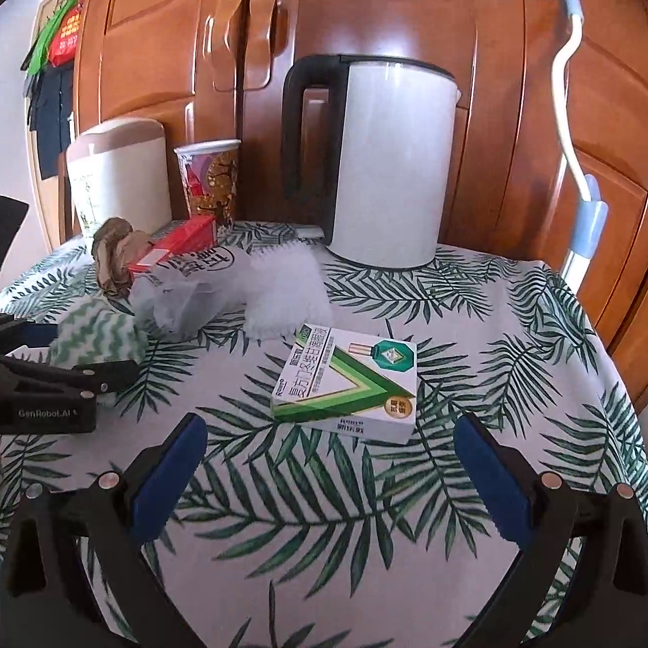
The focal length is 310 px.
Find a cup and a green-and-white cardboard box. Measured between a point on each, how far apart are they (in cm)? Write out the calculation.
Cup: at (208, 165), depth ≈ 31.0 cm
Green-and-white cardboard box: at (352, 383), depth ≈ 16.9 cm
Gap in the image plane ≈ 27.7 cm
Depth gap = 31.0 − 16.9 = 14.1 cm
Distance = √(gap in the image plane² + depth gap²) = √(27.7² + 14.1²) = 31.1 cm
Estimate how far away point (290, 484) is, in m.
0.140
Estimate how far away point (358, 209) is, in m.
0.294
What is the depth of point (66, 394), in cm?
10.3
